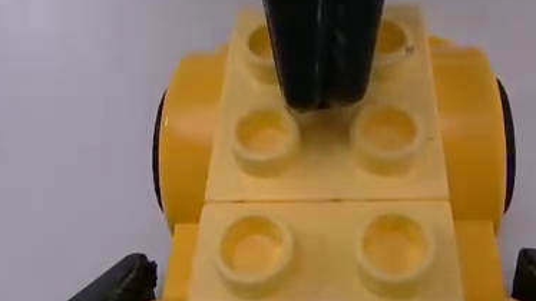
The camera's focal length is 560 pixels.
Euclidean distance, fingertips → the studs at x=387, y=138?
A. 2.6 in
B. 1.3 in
B
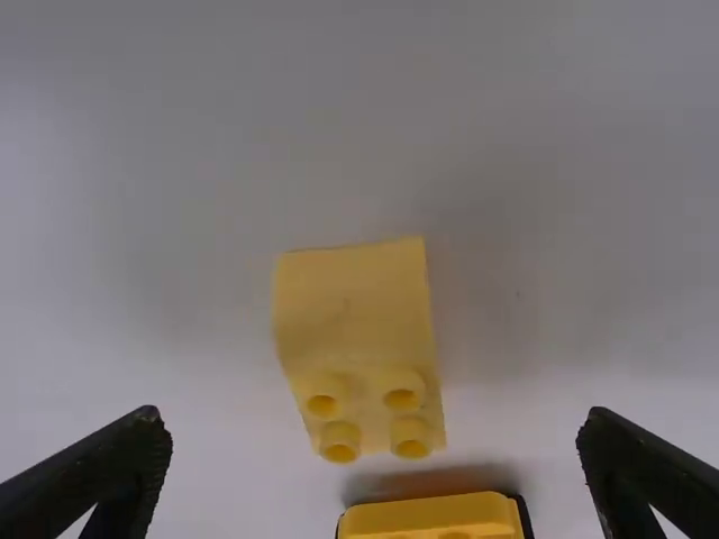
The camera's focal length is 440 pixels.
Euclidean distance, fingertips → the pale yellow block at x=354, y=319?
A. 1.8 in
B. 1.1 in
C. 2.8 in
B
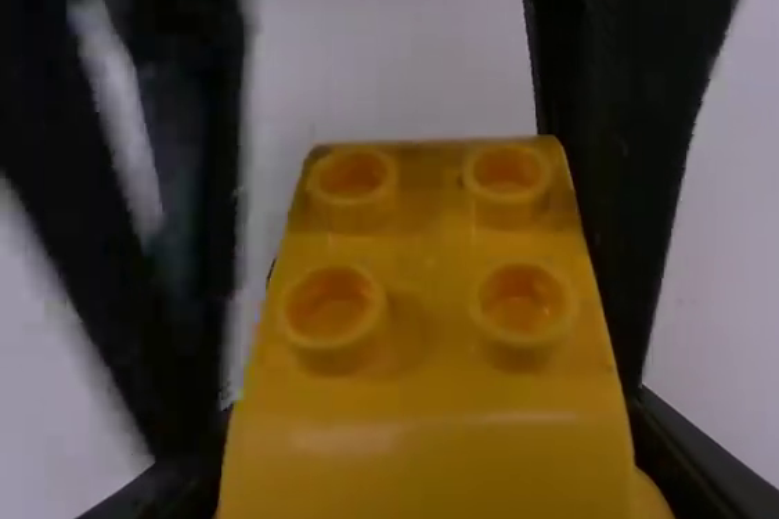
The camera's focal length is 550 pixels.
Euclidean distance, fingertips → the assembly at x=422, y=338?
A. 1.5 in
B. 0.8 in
A
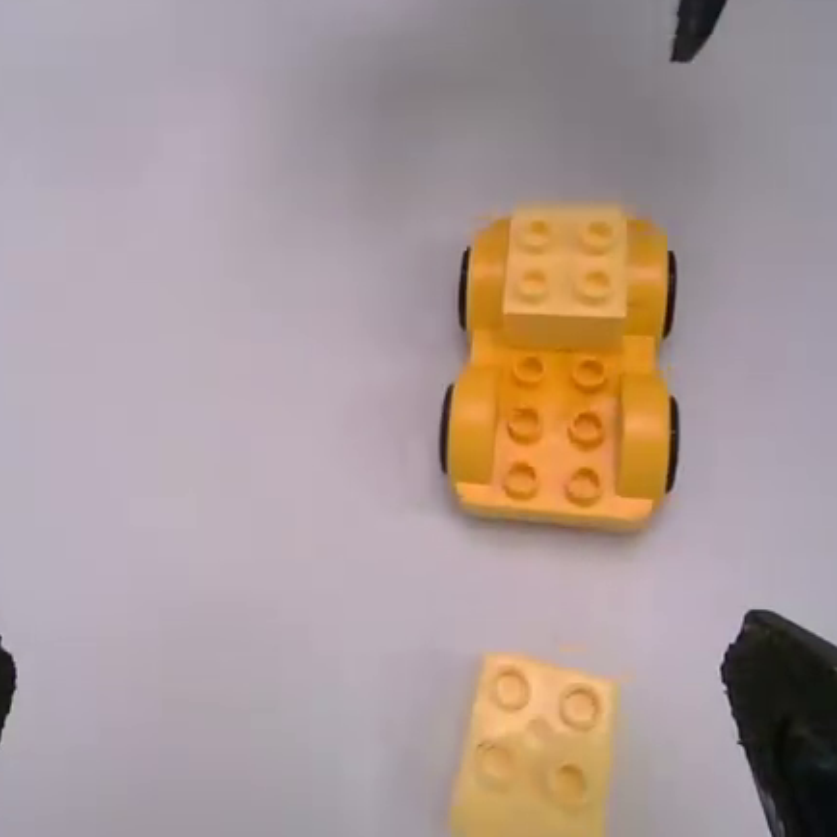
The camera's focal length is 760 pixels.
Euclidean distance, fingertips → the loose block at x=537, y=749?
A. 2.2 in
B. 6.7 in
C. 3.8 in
C
